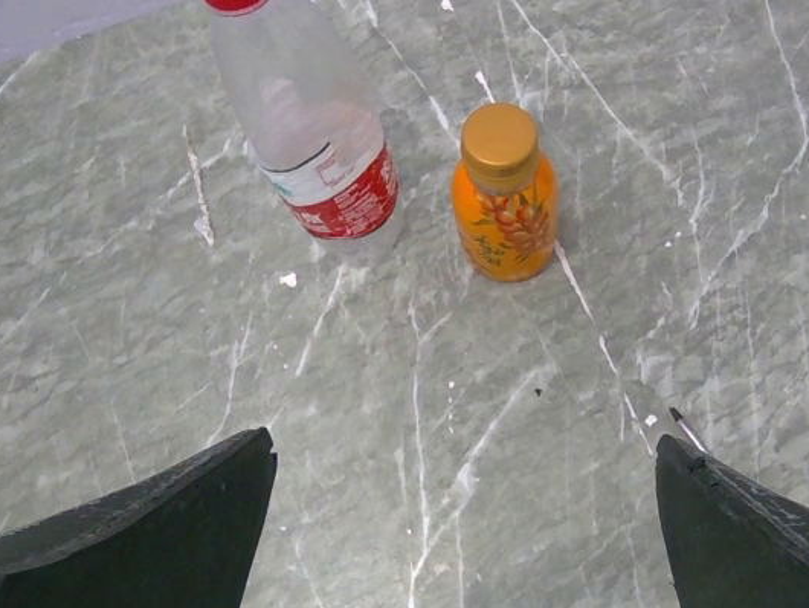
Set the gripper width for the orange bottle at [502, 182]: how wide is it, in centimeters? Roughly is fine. 6
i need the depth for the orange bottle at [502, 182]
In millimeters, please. 347
